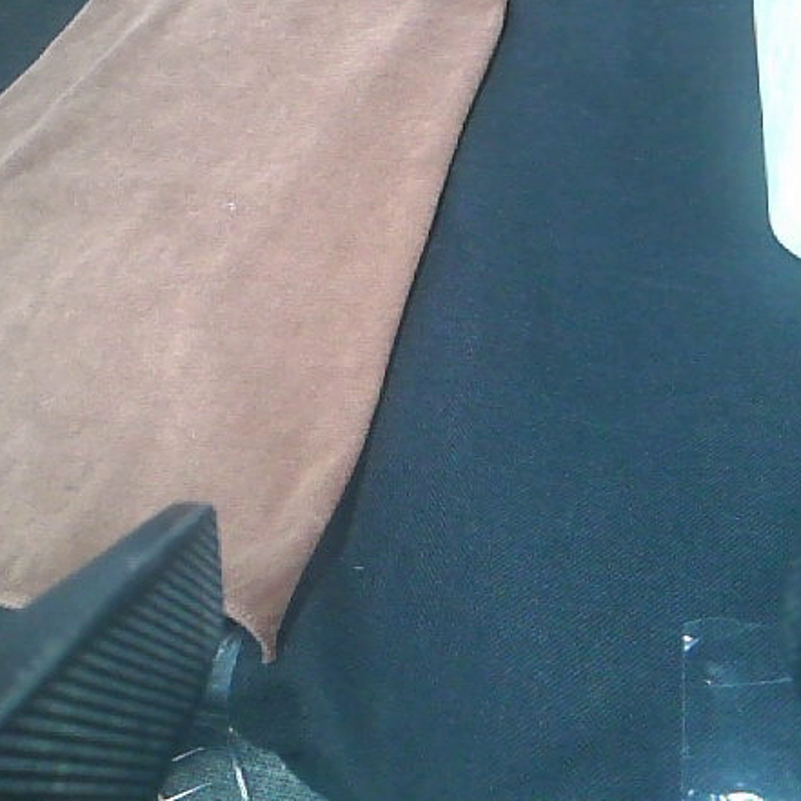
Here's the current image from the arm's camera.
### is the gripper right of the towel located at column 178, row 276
yes

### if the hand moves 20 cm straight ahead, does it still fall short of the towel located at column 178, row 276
yes

